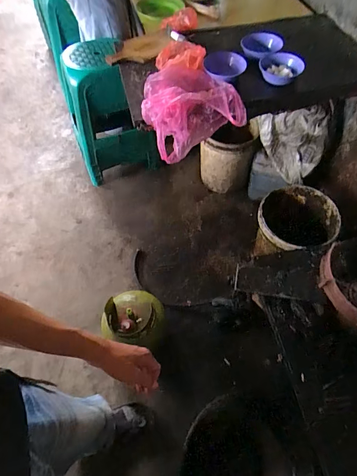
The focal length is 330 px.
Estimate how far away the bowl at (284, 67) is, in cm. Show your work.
Edges: (258, 67), (305, 67)
True size ≈ 16.3 cm
Apparent size = 305 − 258 = 47 px
Distance from the camera = focal length × true size ÷ apparent size = 330 × 16.3 ÷ 47 = 114.4 cm
